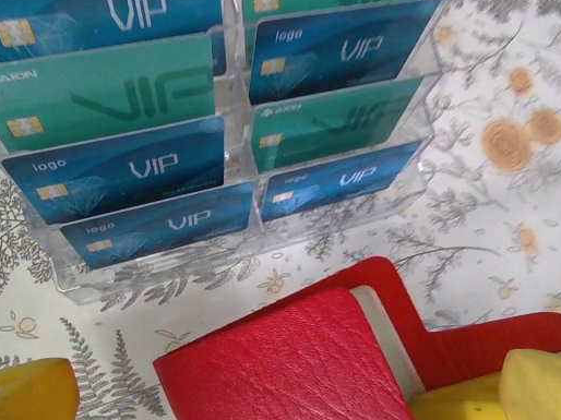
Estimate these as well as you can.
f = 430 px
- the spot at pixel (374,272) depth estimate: 13 centimetres
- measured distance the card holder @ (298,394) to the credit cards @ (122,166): 12 centimetres
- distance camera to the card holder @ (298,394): 12 centimetres
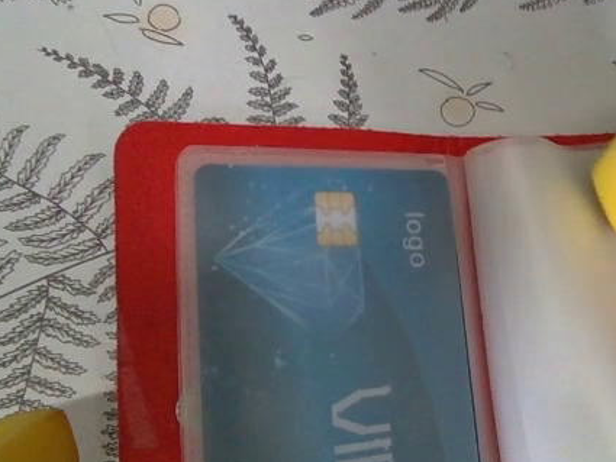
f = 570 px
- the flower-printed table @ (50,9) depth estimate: 13 centimetres
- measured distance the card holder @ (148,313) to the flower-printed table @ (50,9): 8 centimetres
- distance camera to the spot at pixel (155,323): 11 centimetres
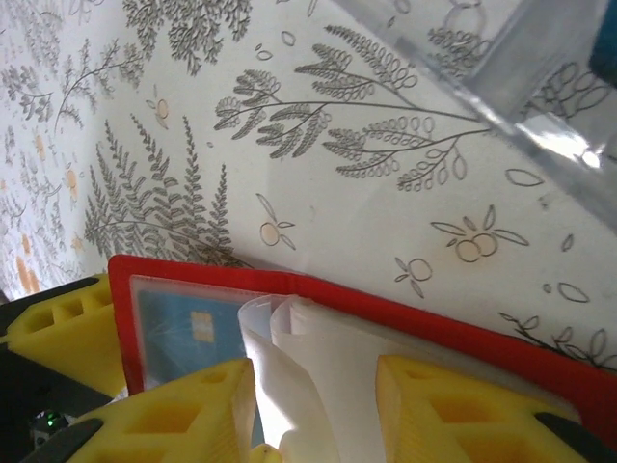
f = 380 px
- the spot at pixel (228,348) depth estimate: 13 centimetres
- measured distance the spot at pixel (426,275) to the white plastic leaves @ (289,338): 5 centimetres
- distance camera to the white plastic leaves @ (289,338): 11 centimetres
